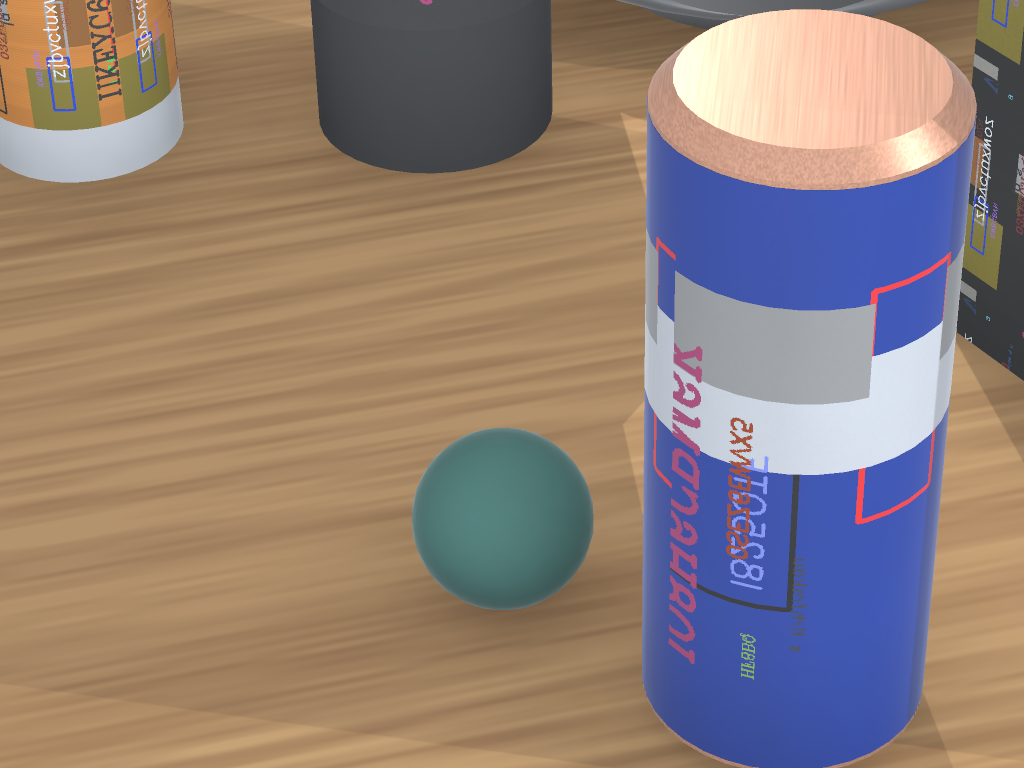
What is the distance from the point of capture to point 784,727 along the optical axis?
0.48 metres

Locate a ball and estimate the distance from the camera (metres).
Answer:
(502, 518), 0.508 metres

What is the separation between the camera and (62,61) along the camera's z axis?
0.64m

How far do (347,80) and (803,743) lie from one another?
0.24 m

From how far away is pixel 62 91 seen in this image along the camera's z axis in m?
0.65

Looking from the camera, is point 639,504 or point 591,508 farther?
point 639,504

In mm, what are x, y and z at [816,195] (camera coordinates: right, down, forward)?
(47, -29, 414)

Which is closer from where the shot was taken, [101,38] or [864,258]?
[864,258]

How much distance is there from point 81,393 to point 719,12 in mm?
221

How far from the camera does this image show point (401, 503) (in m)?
0.56

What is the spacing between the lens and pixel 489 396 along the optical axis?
1.931ft

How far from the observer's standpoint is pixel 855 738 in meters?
0.48

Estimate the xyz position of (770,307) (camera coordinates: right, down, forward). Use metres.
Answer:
(0.041, -0.012, 0.427)

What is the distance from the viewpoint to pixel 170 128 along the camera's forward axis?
2.208 ft

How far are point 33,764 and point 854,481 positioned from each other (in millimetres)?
164

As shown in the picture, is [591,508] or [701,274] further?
[591,508]

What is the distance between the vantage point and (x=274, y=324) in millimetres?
613
